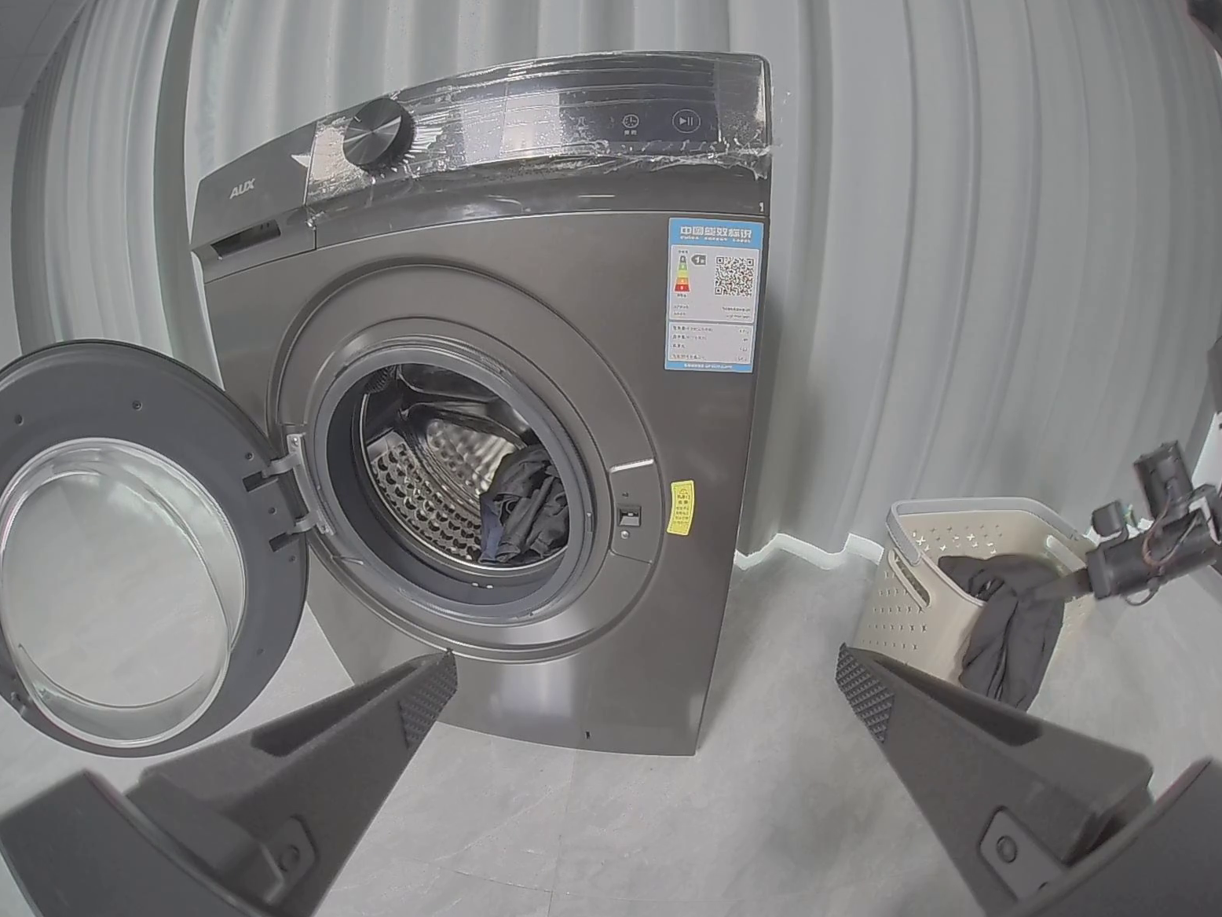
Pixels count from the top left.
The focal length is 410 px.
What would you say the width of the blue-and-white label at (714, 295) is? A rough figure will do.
Approximately 6cm.

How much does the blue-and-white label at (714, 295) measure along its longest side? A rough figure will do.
Approximately 11cm.

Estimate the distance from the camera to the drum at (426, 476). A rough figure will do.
Approximately 70cm.

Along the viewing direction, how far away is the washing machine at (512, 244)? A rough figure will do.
Approximately 27cm.

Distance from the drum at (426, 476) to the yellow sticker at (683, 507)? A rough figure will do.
Approximately 55cm.

